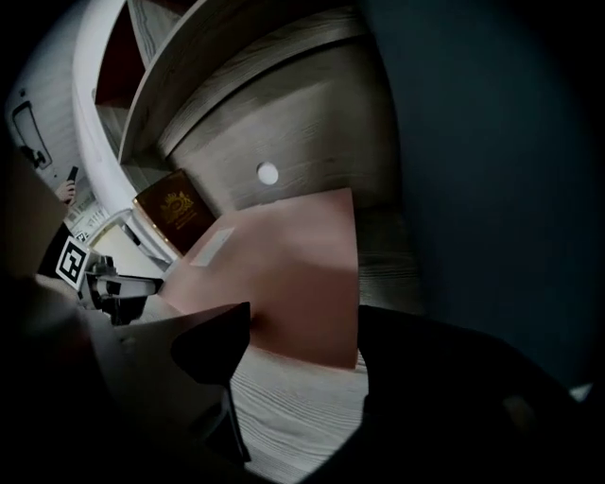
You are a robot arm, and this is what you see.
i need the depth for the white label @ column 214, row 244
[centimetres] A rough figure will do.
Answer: roughly 18 cm
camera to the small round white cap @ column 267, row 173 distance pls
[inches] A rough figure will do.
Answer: roughly 11 in
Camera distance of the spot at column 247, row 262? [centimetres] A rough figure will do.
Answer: roughly 14 cm
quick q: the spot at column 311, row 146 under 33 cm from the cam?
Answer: yes
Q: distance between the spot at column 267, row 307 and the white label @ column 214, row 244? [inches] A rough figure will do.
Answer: roughly 5 in
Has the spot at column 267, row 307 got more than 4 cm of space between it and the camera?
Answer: yes
